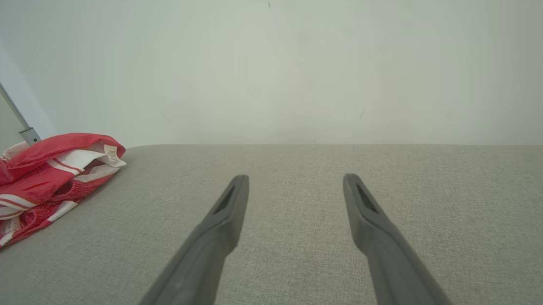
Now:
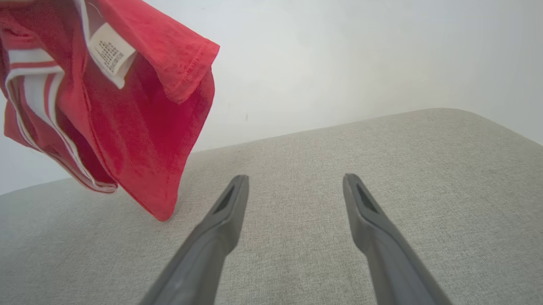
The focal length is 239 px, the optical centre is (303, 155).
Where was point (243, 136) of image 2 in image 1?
[353, 134]
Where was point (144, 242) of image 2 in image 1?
[276, 243]
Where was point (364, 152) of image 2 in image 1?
out of view
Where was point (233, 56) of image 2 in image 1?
[366, 48]
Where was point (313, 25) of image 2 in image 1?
[471, 20]
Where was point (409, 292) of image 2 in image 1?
on the gripper
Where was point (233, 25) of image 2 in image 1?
[374, 13]
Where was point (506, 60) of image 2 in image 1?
out of view
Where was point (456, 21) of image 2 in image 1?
out of view
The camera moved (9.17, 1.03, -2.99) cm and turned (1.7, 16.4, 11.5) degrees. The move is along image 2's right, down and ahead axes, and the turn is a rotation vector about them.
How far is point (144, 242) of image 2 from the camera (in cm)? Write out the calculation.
Match in image 1: (276, 243)
Lens distortion: small
Corrected for the turn = (276, 243) rotated by (-1.7, -16.4, -11.5) degrees = (223, 268)
Disparity in x = 223 - 144 = 79 px
Pixels from centre = 223 - 303 = -80 px
Depth = (focal length × move right - pixels from centre × move ahead) / disparity = (239 × 9.17 - (-80) × (-2.99)) / 79 = (2191.63 - 239.2) / 79 = 1952.43 / 79 = 24.7 cm
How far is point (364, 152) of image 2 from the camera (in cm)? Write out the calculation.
Match in image 1: out of view, so can't triangulate
Estimated depth ≈ 32.6 cm
